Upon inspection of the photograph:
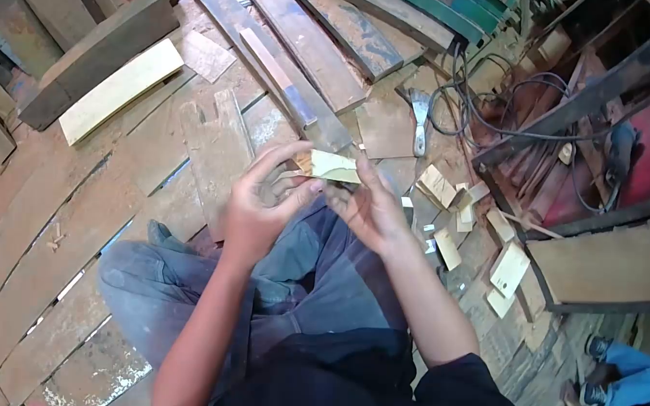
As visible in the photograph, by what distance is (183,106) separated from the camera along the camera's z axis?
640 millimetres

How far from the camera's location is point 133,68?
24.97 inches

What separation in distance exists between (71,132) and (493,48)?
1388mm

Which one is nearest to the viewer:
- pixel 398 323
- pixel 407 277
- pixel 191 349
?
pixel 191 349

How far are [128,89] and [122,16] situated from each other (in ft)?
0.760

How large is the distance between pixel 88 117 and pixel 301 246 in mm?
667

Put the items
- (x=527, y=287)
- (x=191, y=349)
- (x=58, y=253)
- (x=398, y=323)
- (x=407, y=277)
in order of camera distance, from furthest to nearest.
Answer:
(x=527, y=287)
(x=58, y=253)
(x=398, y=323)
(x=407, y=277)
(x=191, y=349)

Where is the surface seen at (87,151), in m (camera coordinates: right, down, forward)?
(-0.676, -0.143, 0.640)

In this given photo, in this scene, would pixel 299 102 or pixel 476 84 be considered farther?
pixel 476 84

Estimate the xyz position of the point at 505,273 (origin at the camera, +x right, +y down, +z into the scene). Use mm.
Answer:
(529, 205, 730)

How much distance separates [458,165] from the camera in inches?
32.04

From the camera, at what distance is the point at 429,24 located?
671 mm

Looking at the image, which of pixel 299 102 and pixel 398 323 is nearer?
pixel 398 323

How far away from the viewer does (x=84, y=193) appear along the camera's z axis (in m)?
0.631

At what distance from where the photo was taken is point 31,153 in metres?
0.604

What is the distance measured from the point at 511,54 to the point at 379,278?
98.3cm

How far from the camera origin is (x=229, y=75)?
0.740 meters

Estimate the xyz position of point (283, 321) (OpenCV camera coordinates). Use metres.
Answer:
(-0.062, 0.191, 0.446)

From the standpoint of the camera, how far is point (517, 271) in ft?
2.419

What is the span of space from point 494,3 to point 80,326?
1.442 metres

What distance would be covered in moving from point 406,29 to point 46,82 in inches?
41.38

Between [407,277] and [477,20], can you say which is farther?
[477,20]

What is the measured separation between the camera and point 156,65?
0.646 meters
